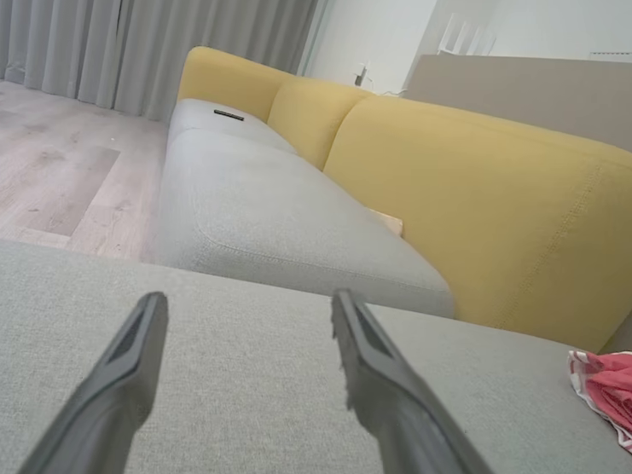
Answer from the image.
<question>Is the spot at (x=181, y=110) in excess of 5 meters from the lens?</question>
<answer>No.</answer>
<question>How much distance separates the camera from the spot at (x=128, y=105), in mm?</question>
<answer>3430 millimeters.</answer>
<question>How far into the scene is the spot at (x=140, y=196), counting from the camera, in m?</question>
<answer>1.685 meters.</answer>
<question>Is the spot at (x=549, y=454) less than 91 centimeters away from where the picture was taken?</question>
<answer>Yes.</answer>
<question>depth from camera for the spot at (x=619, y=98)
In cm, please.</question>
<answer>108.0 centimeters.</answer>
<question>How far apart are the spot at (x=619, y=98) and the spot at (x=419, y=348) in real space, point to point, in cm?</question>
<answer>95.1 centimeters.</answer>
